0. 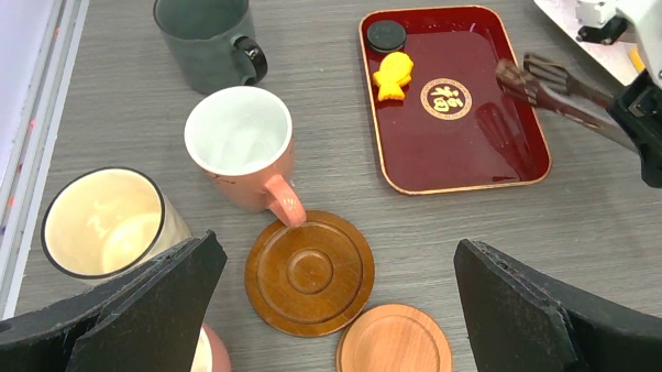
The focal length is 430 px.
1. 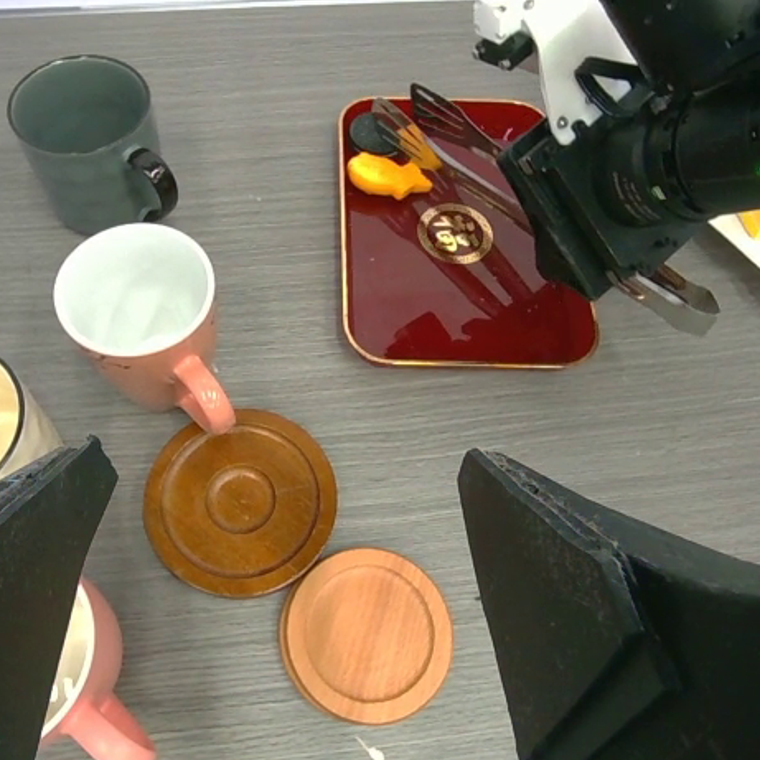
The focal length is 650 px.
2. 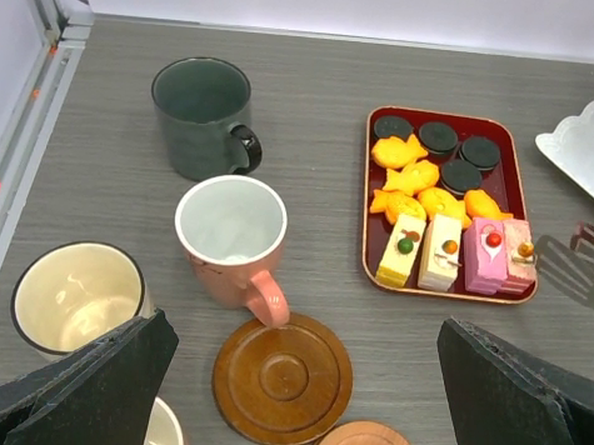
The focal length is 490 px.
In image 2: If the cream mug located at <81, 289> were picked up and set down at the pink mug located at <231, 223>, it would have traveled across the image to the right.
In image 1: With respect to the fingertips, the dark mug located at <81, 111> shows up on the left side of the frame.
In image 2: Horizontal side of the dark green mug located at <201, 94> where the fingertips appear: right
